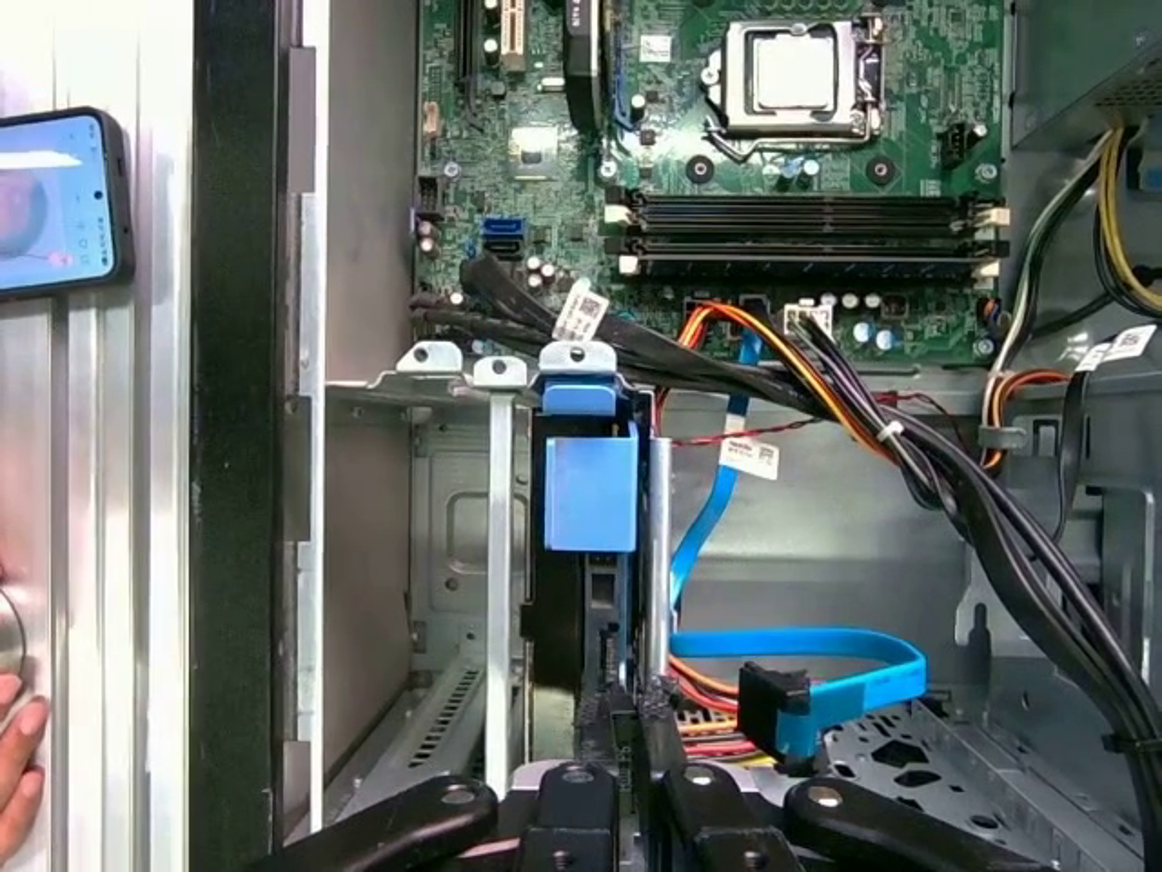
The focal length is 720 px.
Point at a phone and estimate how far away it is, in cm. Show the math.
Location: (64, 200)
Edge pixels: (67, 109), (67, 291)
Span in the image = 291 - 109 = 182 px
Real span ~ 8.0 cm
Distance from the camera = focal length * real span / span in the image = 720 * 8.0 / 182 = 31.6 cm
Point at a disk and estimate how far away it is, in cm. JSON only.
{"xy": [590, 545], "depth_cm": 16.5}
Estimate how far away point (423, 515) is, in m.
0.319
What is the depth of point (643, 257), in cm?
27.4
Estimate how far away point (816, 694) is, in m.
0.144
